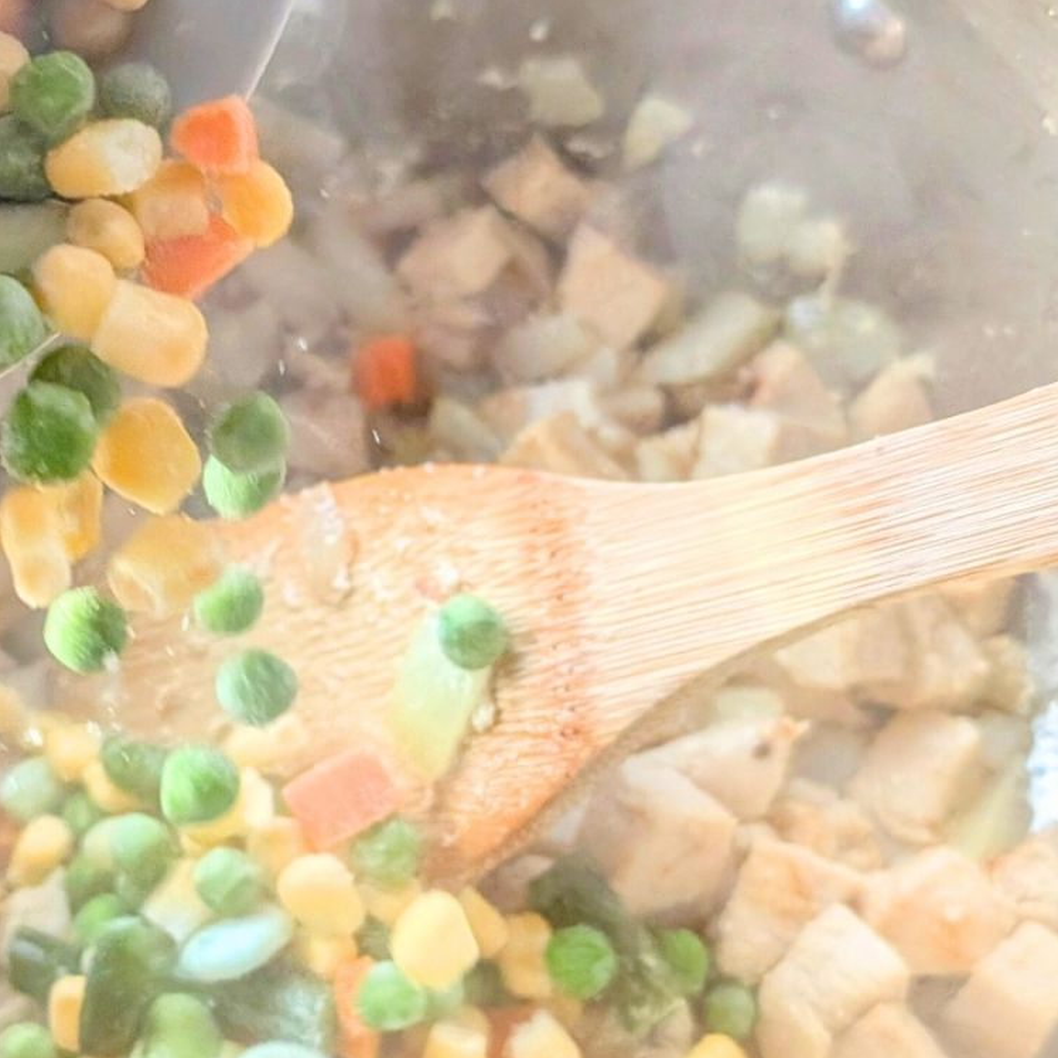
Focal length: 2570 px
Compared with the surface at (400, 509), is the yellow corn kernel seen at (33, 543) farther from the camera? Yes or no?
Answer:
No
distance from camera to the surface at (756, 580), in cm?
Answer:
Around 24.3 cm
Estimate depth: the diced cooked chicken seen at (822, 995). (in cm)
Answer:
Around 26.8 cm
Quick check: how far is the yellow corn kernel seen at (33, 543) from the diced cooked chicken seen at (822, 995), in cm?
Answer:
Around 9.9 cm
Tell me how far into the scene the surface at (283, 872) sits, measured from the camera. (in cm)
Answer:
Around 26.6 cm
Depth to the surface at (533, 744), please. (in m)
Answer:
Around 0.257 m
